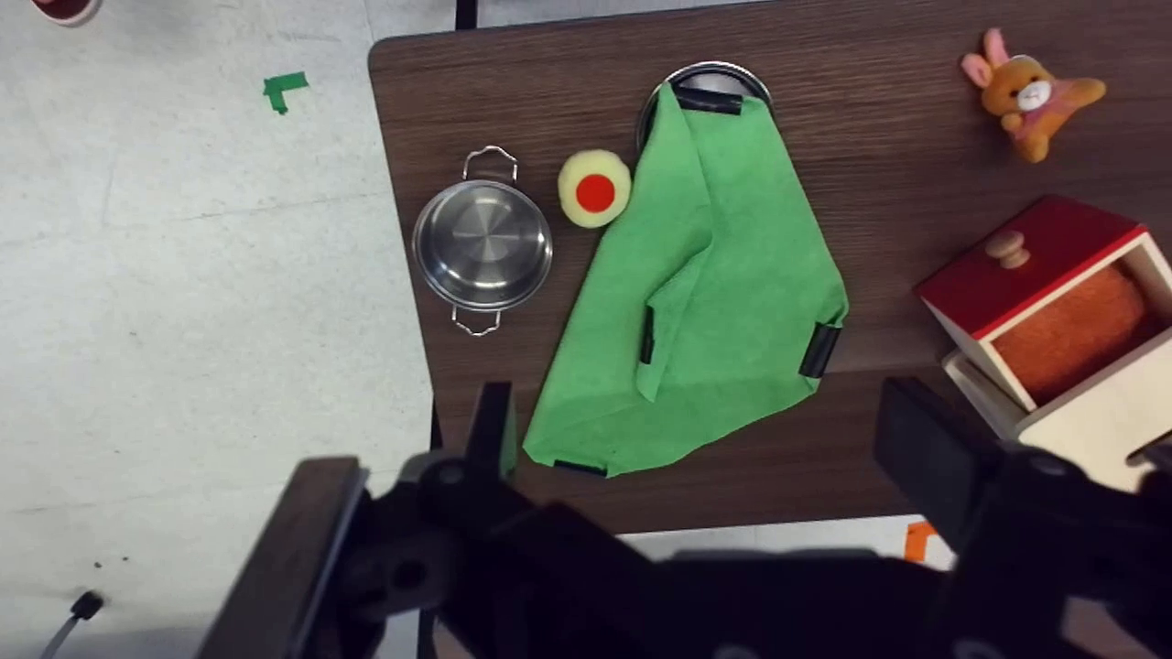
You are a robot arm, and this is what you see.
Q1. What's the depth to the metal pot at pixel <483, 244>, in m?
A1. 0.521 metres

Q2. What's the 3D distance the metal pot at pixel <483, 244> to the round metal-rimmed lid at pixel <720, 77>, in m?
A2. 0.213 metres

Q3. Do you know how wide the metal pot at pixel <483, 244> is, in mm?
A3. 101 millimetres

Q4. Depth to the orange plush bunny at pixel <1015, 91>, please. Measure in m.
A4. 0.461 metres

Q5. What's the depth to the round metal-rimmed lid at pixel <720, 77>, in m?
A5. 0.479 metres

